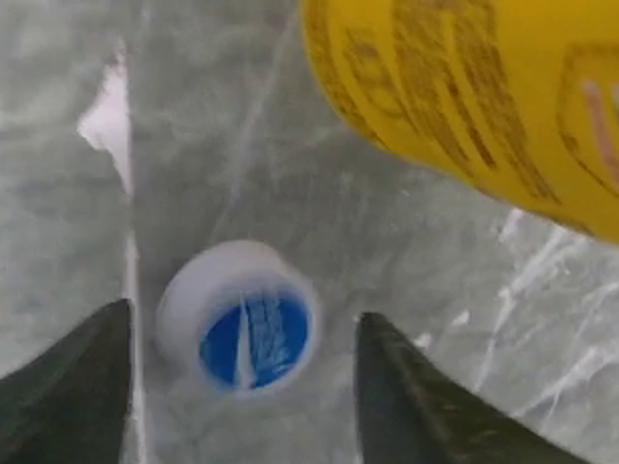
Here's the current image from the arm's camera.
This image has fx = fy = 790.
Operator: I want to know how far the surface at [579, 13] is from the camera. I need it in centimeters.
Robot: Approx. 8.2 cm
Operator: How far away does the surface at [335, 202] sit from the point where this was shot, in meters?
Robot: Approx. 0.176 m
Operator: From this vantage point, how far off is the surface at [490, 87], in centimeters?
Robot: Approx. 10.0 cm
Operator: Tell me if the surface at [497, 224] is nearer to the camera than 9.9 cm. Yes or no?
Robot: No
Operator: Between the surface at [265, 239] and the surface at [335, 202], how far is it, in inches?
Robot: Approx. 0.7 in
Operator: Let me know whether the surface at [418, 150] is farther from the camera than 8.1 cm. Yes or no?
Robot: Yes
